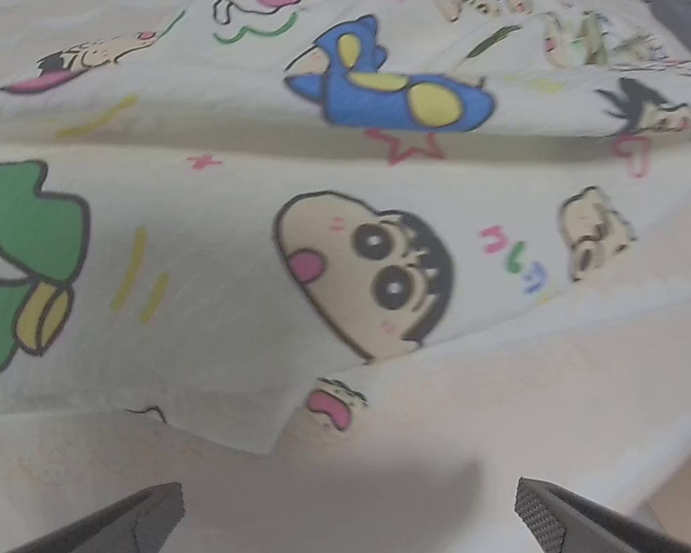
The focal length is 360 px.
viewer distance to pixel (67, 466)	8.2 cm.
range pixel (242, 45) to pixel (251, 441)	15.6 cm.
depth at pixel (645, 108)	9.0 cm.
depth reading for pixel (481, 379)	11.9 cm.
